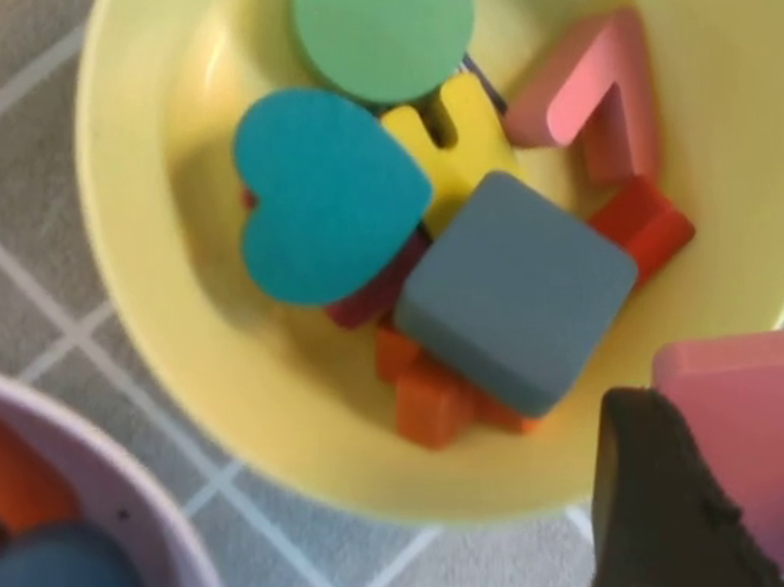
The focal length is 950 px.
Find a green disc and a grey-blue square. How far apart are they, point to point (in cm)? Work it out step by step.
Green disc: pixel (381, 5), depth ≈ 16.7 cm
Grey-blue square: pixel (519, 291), depth ≈ 15.5 cm
Difference across the image ≈ 5.5 cm
Depth difference = 16.7 - 15.5 = 1.2 cm
Straight-line distance = √(difference across the image² + depth difference²) = √(5.5² + 1.2²) = 5.6 cm
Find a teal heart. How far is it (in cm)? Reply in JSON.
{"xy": [321, 193], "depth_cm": 15.8}
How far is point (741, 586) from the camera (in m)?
0.07
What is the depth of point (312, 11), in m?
0.16
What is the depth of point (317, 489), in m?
0.14
